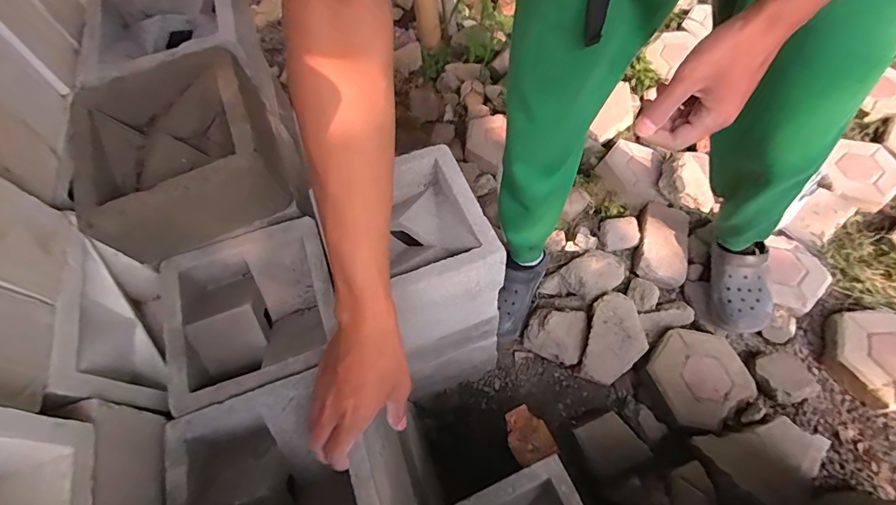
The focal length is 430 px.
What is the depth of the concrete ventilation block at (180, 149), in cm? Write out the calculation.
Edge pixels: (75, 208), (290, 135)
Actual size ≈ 28.9 cm
Size in pixels = sqrt((290 - 75)^2 + (208 - 135)^2) = 227 px
Depth = focal length * actual size / size in pixels = 430 * 28.9 / 227 = 54.7 cm
